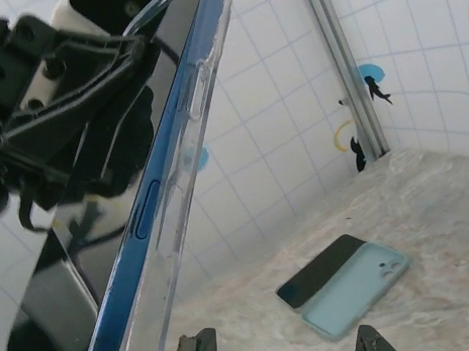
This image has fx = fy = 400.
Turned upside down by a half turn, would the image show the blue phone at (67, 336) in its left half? no
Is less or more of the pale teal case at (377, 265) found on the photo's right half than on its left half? more
